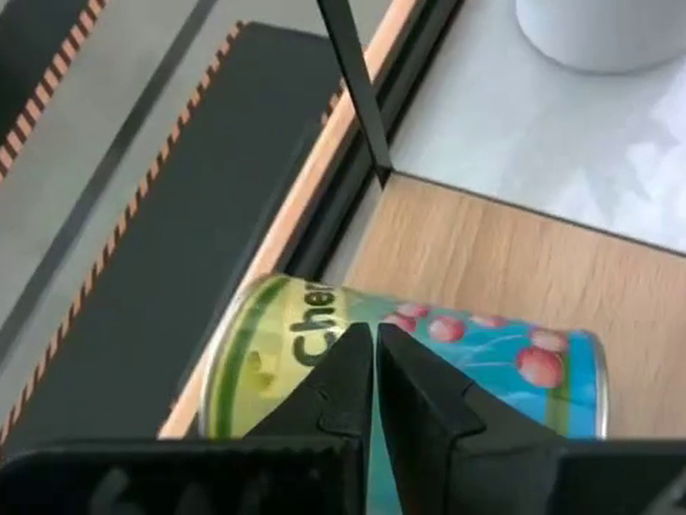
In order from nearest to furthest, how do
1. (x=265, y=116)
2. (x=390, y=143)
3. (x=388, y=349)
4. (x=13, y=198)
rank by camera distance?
(x=388, y=349) < (x=390, y=143) < (x=265, y=116) < (x=13, y=198)

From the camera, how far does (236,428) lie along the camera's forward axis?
105 millimetres

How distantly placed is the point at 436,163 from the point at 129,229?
122.6 centimetres

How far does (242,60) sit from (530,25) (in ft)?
4.16

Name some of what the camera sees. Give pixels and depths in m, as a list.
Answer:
- blue-labelled can (490, 364): 0.107 m

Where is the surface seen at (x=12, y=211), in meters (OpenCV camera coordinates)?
(-1.040, -0.146, 1.416)

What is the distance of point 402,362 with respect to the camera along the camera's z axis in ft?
0.27

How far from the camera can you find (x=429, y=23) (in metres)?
0.26

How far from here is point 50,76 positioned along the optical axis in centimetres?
156.6

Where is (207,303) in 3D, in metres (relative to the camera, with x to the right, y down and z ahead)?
(-0.339, 0.116, 1.150)

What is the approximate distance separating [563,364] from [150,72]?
5.383 feet

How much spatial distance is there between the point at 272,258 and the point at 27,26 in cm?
202.6

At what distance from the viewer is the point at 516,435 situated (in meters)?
0.06

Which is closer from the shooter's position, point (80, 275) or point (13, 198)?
point (80, 275)

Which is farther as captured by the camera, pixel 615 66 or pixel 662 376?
pixel 615 66

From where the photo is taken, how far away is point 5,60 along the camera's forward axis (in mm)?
1638

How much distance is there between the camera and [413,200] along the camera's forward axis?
0.634 feet

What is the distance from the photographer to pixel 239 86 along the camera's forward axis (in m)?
1.33
